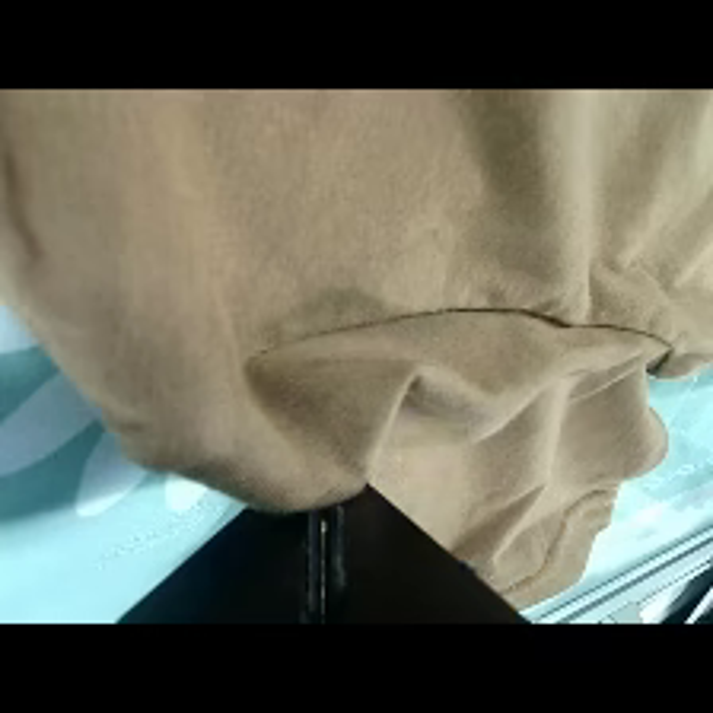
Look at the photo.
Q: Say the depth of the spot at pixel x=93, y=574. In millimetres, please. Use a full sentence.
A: Relative to the camera, the spot at pixel x=93, y=574 sits at a depth of 148 mm.
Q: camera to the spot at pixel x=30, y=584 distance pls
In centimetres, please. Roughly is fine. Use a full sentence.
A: From the lens, the spot at pixel x=30, y=584 is about 14 cm away.
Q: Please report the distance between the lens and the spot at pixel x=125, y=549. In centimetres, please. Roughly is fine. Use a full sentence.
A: The z-distance from the camera to the spot at pixel x=125, y=549 is 15 cm.
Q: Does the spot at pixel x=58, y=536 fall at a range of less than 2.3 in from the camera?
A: Nope.
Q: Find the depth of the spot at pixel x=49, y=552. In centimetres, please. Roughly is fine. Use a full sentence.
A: The camera sees the spot at pixel x=49, y=552 at a depth of 14 cm.
